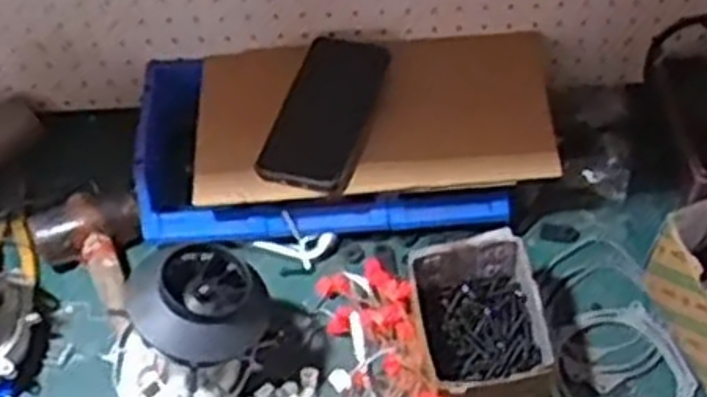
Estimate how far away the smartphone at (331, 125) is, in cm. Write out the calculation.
Opposite edges: (359, 39), (294, 187)
Physical span parallel to the image plane ≈ 15.1 cm
Apparent span = √((359 - 294)² + (187 - 39)²) = 162 px
Focal length ≈ 980 px
Distance from the camera = focal length · physical span / apparent span = 980 · 15.1 / 162 = 91.3 cm
